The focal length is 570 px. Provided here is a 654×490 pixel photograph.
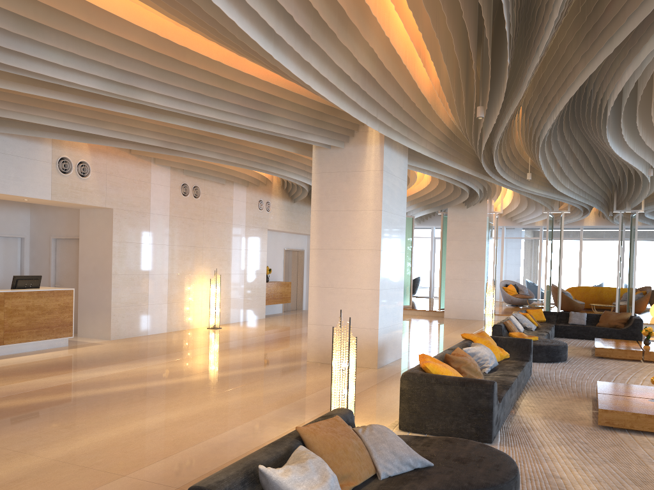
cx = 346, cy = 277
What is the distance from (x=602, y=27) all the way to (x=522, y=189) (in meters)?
8.90

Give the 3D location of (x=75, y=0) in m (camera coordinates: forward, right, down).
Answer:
(5.19, -2.48, -2.55)

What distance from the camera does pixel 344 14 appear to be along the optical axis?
17.8 feet

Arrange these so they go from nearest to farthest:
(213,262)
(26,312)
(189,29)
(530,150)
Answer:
(189,29) < (26,312) < (530,150) < (213,262)

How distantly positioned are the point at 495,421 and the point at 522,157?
764cm

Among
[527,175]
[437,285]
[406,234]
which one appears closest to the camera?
[527,175]

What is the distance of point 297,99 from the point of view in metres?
7.80

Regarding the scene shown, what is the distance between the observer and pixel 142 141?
9.15 meters

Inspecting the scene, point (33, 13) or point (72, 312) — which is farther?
point (72, 312)

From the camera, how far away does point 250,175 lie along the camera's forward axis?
589 inches

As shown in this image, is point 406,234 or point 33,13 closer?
point 33,13

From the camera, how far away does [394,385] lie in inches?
304

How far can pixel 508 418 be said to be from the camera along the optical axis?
6130 millimetres

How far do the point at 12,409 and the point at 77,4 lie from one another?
13.5ft

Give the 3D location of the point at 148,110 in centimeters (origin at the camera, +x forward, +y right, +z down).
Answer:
(748, -262, -222)

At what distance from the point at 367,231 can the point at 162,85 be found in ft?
12.2

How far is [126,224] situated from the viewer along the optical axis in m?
11.4

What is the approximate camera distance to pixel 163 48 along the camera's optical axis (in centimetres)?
606

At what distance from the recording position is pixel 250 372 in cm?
837

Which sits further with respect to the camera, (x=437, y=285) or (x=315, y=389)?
(x=437, y=285)

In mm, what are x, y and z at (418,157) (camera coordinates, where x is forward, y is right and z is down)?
(10527, 1327, -2240)

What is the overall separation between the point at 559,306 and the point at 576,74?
491 inches

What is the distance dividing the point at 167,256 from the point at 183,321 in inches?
63.2
